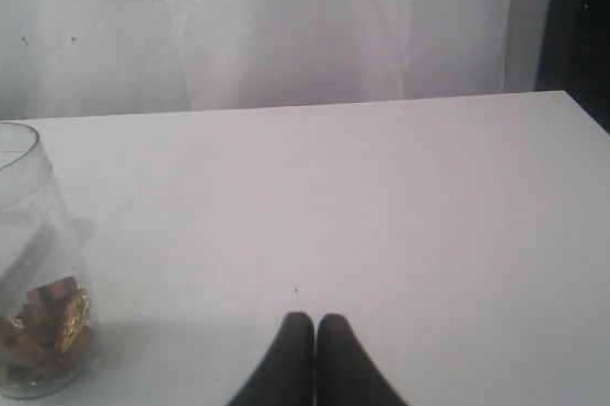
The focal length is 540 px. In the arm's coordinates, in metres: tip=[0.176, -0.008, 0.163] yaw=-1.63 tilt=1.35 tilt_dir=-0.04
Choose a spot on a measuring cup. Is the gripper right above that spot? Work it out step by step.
Measuring cup: at (20, 280)
Going straight down, the gripper lands: below the picture
Offset right in the picture ≈ -0.140 m
Offset up in the picture ≈ 0.118 m
Picture right, in the arm's axes = (cos(yaw), sin(yaw)) = (cos(-1.63), sin(-1.63)) = (-0.059, -0.998)
Picture up, in the arm's axes = (-sin(yaw), cos(yaw)) = (0.998, -0.059)
Move = offset right × picture right + offset up × picture up = -0.140 × (-0.059, -0.998) + 0.118 × (0.998, -0.059) = (0.126, 0.133) m
Target = tip + move = (0.176, -0.008) + (0.126, 0.133) = (0.302, 0.125) m
Length of the move = √(0.126² + 0.133²) = 0.183 m
Lined up (within 0.02 m)? 0.183 ≥ 0.02, so no
